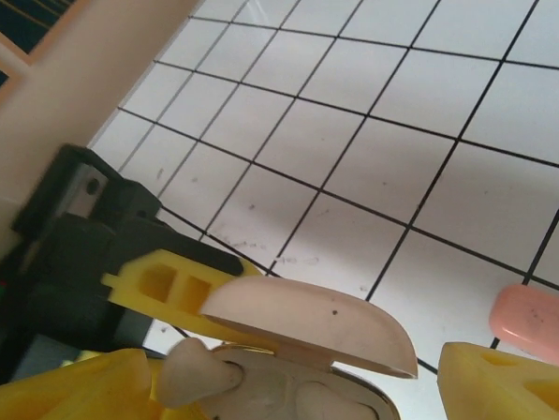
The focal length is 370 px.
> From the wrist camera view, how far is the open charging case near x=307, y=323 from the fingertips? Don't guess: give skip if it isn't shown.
0.014 metres
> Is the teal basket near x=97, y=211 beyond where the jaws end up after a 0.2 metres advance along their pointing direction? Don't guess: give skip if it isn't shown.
skip
